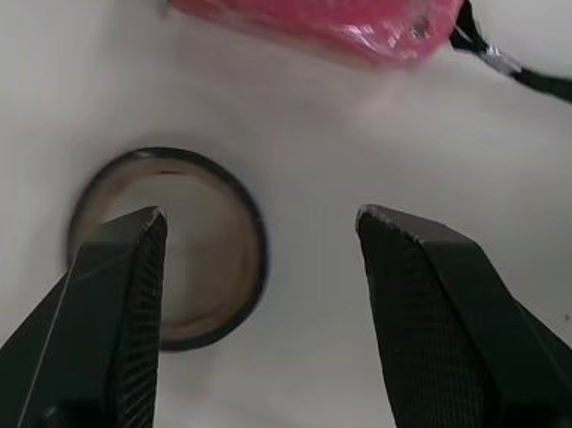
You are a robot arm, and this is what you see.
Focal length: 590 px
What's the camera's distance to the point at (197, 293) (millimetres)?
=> 121 millimeters
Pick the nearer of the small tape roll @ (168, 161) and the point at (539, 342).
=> the point at (539, 342)
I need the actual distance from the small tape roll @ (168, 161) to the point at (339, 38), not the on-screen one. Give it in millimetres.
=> 43 millimeters
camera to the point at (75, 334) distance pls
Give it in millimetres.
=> 66 millimeters
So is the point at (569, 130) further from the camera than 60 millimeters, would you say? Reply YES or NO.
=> YES
